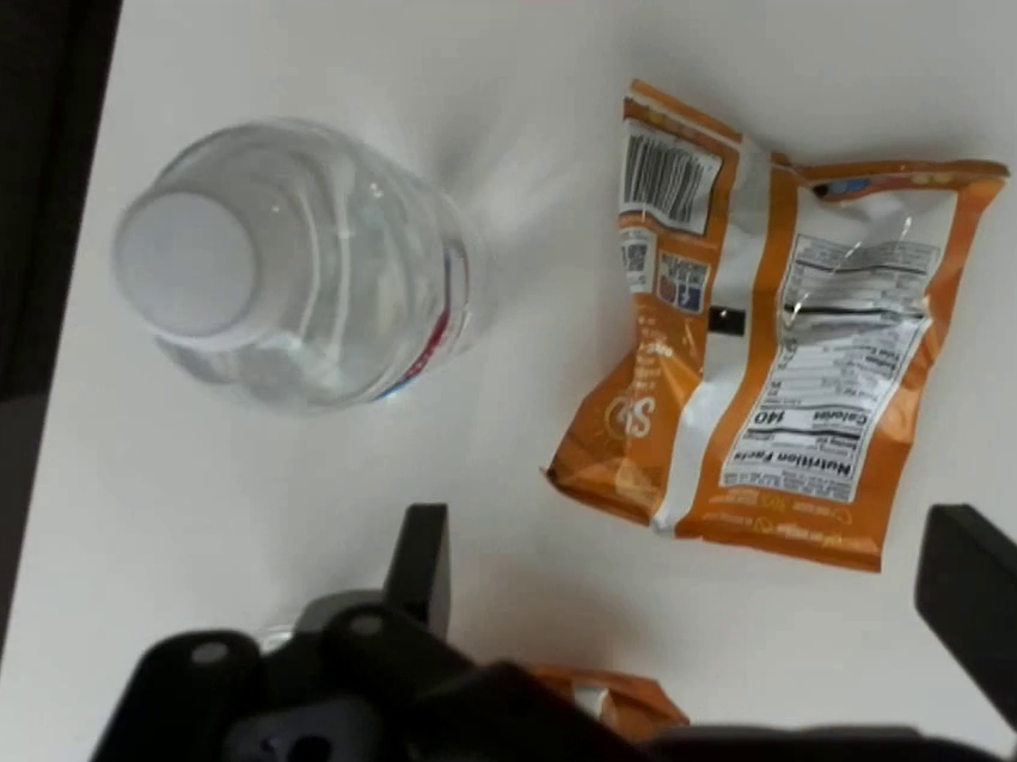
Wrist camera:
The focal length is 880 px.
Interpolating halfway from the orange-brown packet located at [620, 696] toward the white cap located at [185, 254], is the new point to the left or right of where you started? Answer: left
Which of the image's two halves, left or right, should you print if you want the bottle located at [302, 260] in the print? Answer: left
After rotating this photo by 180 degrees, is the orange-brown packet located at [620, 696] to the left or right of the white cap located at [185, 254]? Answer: left
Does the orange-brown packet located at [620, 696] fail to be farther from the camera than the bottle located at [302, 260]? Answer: no
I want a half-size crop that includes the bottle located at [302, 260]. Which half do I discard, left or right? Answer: right
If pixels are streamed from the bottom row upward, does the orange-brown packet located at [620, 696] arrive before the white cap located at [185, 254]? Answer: yes
